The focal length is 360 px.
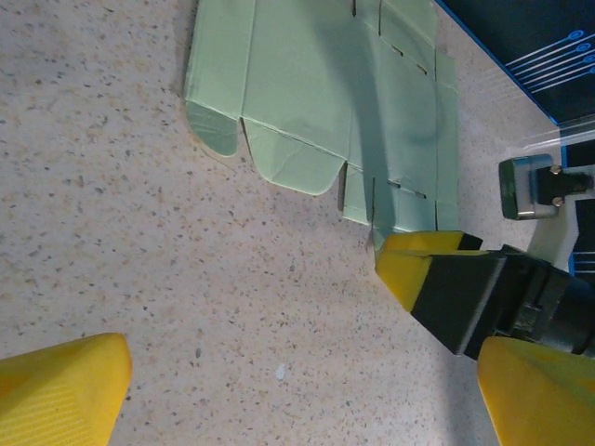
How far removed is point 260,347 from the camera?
237mm

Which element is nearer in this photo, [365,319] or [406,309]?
[406,309]

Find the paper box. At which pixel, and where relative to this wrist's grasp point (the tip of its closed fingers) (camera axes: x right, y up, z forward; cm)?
[307, 93], offset (0.7, 13.6, 19.3)

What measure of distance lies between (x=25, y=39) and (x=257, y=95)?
13.2 cm

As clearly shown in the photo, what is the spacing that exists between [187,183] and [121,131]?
4.5 cm

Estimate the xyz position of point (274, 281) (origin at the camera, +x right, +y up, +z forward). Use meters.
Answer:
(-0.016, -0.040, 0.249)

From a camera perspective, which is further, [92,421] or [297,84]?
[297,84]

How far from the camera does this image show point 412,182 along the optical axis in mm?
367

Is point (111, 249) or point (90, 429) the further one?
point (111, 249)

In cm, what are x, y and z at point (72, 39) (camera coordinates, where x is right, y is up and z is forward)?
(-11.6, 9.5, 18.5)

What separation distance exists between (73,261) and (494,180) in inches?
19.71

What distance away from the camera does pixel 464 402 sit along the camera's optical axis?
1.276 feet

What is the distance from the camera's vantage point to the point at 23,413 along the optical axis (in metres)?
0.061

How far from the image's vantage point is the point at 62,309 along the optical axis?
0.171 meters

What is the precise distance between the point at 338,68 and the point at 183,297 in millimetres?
229

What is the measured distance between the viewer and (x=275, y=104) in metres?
0.264

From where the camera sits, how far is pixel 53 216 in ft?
0.566

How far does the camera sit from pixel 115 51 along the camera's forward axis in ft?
0.650
